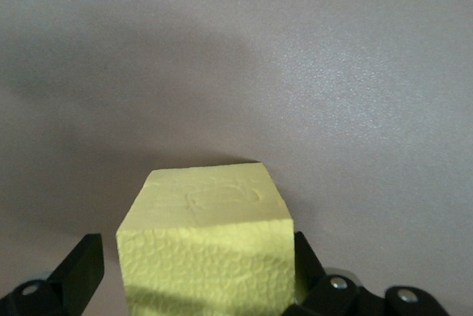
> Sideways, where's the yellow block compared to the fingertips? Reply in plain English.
0.7cm to the right to line up with the yellow block.
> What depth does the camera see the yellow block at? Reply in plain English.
I'd say 10.2cm.
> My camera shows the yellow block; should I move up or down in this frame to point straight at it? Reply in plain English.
Up.
